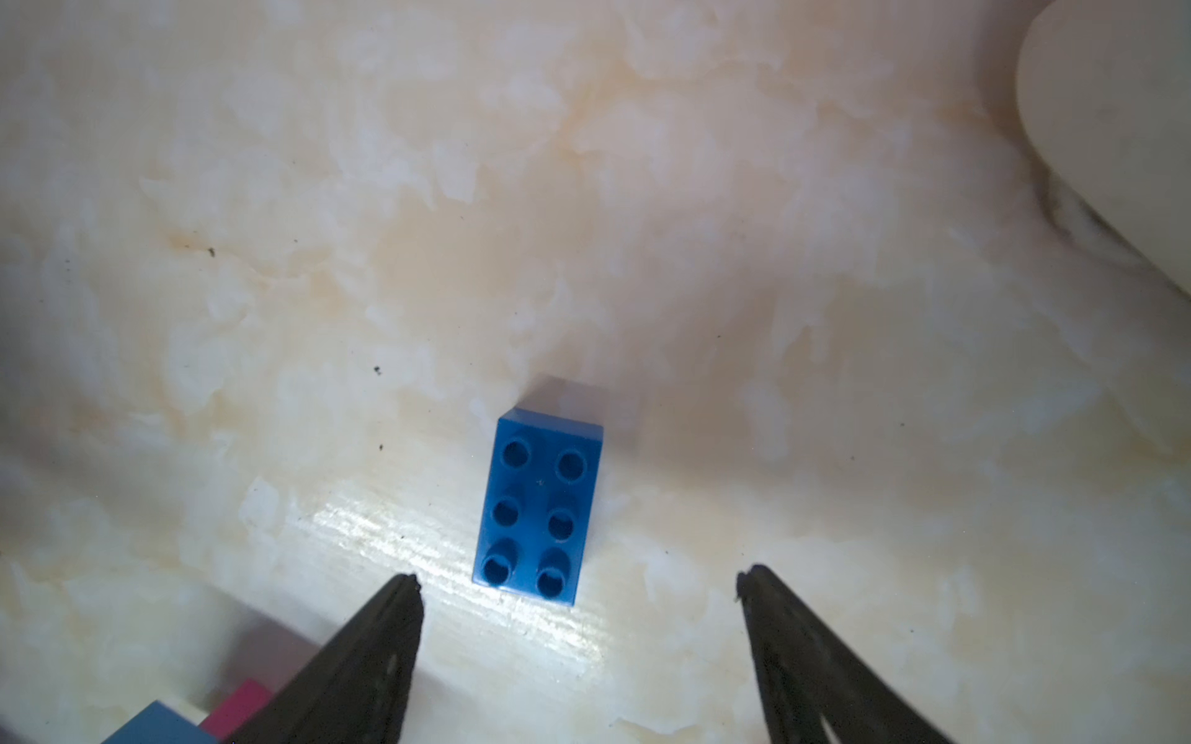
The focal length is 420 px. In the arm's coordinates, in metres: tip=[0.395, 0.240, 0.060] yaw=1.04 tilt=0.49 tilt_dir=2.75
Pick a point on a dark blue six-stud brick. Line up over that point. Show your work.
Dark blue six-stud brick: at (535, 520)
Where the gripper would land: (592, 542)
Error right in the picture: about -0.017 m
Error up in the picture: about 0.006 m
Picture right, in the arm's axes = (cos(yaw), sin(yaw)) = (cos(1.04), sin(1.04)) = (0.506, 0.862)
Picture up, in the arm's axes = (-sin(yaw), cos(yaw)) = (-0.862, 0.506)
Move = error right * picture right + error up * picture up = -0.017 * (0.506, 0.862) + 0.006 * (-0.862, 0.506) = (-0.014, -0.012) m
New position = tip + move = (0.395, 0.240) + (-0.014, -0.012) = (0.381, 0.228) m
Distance to move = sqrt((-0.014)^2 + (-0.012)^2) = 0.018 m
Lined up to begin with (within 0.02 m)? 0.018 < 0.02, so yes
